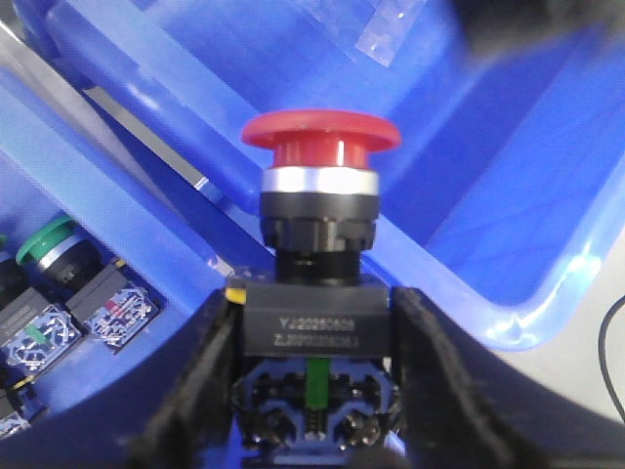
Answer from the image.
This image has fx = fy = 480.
Operator: depth from camera for the surface at (22, 426)
Robot: 251 mm
Operator: depth from camera for the surface at (278, 25)
Robot: 365 mm
Operator: depth from camera for the surface at (439, 284)
Robot: 168 mm
Operator: depth from camera for the surface at (481, 63)
Robot: 392 mm
Operator: depth from camera for the surface at (280, 415)
Robot: 100 mm
Operator: depth from camera for the surface at (409, 70)
Robot: 379 mm
Operator: Would you say the surface at (313, 57) sits under 160 mm away from the camera? Write 1 for yes and 0 for no.
Robot: 0
